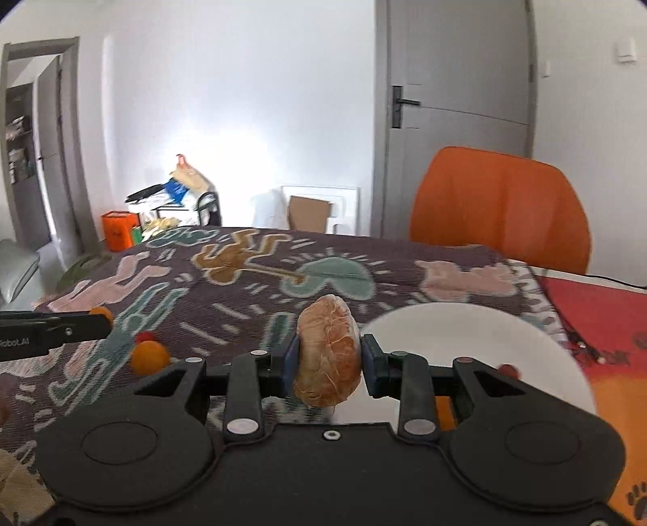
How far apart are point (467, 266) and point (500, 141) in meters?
1.328

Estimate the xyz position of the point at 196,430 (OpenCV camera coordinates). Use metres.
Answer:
(-0.028, 0.034, 0.052)

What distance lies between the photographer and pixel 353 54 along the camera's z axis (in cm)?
129.7

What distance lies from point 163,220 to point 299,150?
1.071 meters

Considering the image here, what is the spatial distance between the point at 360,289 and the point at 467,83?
4.795ft

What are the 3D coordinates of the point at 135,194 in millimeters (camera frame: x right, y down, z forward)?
(-1377, -511, 1746)

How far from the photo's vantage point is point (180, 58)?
146.3 centimetres

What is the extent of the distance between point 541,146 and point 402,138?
74.8 centimetres

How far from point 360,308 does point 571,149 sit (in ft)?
4.041

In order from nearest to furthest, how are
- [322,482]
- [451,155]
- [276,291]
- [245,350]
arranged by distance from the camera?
[322,482]
[245,350]
[276,291]
[451,155]

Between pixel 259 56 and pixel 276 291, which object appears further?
pixel 259 56

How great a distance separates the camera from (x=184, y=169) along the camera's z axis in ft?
5.628

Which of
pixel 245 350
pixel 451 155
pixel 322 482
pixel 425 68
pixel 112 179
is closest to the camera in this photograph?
pixel 322 482

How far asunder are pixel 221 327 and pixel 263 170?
1588 mm

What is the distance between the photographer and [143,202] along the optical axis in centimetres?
174.4

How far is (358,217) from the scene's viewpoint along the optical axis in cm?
169.3

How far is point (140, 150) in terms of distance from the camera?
183.7 centimetres

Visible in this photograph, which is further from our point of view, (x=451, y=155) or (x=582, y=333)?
(x=451, y=155)

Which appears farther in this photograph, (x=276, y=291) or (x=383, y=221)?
(x=383, y=221)

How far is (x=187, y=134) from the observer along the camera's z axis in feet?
5.612

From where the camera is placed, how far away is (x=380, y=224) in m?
1.690

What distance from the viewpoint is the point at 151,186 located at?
1827 millimetres

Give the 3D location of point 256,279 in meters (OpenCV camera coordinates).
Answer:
(-0.095, 0.015, 0.375)
